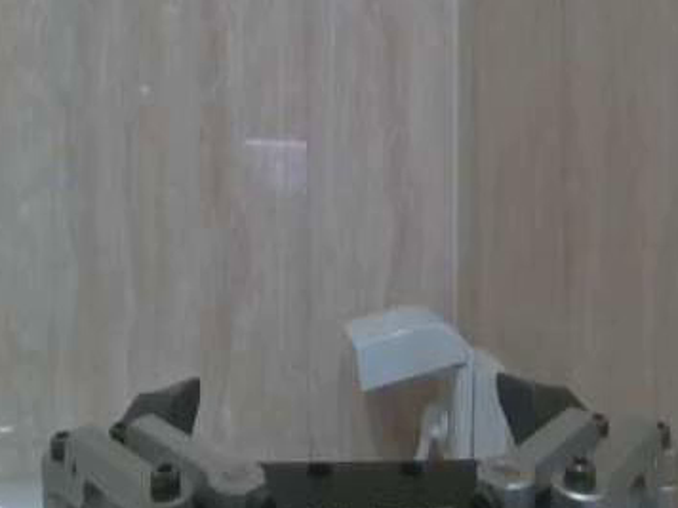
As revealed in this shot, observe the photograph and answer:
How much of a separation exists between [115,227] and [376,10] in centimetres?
34.5

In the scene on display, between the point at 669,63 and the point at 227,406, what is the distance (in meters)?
0.490

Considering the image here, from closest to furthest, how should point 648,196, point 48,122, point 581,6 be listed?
point 648,196, point 581,6, point 48,122

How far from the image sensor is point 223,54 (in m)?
0.684

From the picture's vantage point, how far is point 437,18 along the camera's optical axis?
711 mm

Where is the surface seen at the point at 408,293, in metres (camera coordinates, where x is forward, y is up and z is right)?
(0.700, -0.032, 0.079)

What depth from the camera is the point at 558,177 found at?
19.51 inches

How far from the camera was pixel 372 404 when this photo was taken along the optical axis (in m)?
0.699

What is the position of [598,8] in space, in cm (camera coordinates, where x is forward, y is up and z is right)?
(44.0, 13.4, 18.8)

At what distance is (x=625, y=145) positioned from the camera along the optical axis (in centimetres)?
41.1

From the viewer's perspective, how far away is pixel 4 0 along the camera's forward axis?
65.9 centimetres

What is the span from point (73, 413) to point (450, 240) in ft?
1.429

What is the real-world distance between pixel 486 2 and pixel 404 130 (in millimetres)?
138

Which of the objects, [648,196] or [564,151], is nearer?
[648,196]

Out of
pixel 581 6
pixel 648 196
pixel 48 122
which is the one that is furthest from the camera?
pixel 48 122

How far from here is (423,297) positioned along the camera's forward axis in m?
0.702

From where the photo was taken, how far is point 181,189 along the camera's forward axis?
0.676 m

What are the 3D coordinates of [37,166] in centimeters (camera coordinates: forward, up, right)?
(66.0, 7.2, -32.7)

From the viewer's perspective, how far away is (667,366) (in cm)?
37.2

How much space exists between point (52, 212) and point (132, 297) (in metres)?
0.111

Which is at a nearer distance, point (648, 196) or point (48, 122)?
point (648, 196)

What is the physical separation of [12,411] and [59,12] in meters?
0.328
